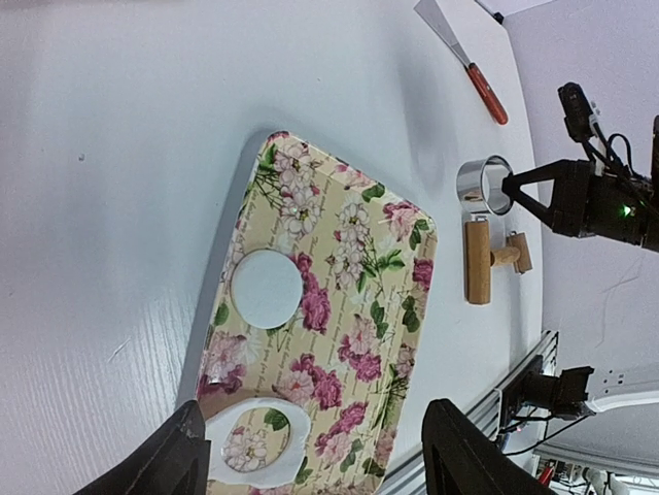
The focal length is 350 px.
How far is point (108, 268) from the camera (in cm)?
18.1
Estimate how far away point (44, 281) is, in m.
0.156
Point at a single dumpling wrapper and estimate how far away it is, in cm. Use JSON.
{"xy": [266, 290], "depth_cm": 24.0}
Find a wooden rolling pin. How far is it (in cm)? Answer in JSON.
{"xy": [483, 258], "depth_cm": 40.4}
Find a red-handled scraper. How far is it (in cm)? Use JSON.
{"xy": [469, 67], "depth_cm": 45.9}
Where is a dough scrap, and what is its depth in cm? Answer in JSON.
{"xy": [252, 454], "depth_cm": 22.8}
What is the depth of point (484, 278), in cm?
40.4
